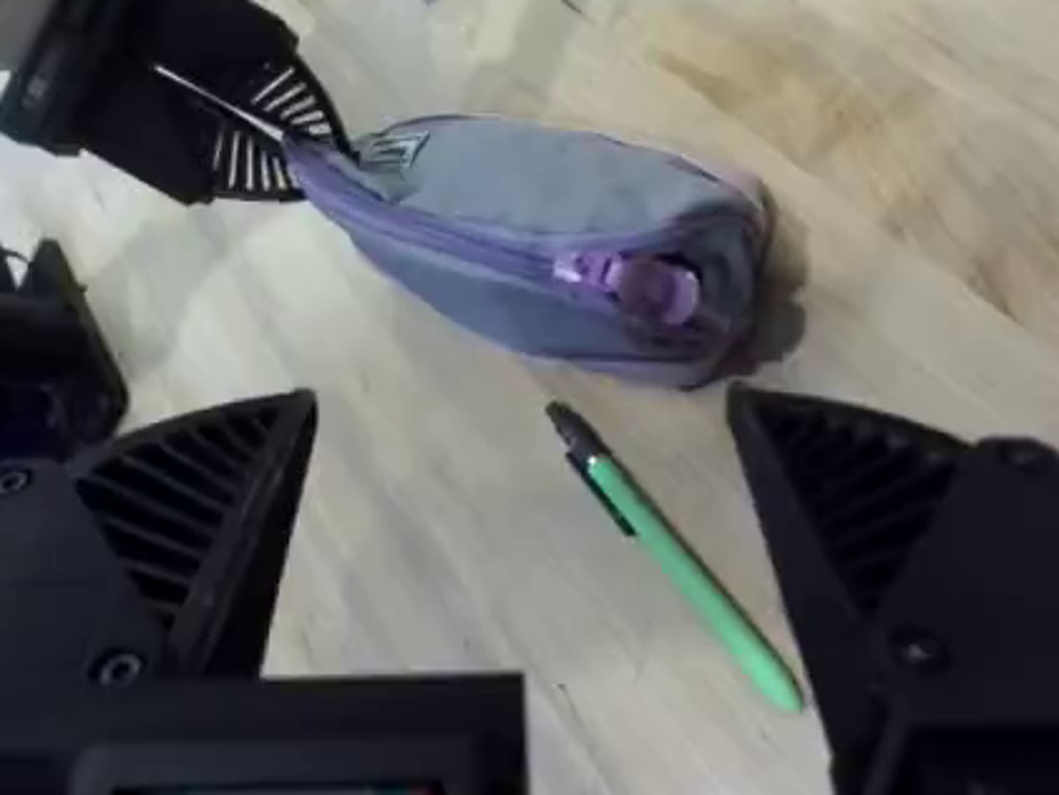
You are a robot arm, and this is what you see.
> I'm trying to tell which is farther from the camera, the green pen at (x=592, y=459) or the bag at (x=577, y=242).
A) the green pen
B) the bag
A) the green pen
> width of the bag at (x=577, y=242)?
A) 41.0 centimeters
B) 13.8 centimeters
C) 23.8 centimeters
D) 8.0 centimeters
D) 8.0 centimeters
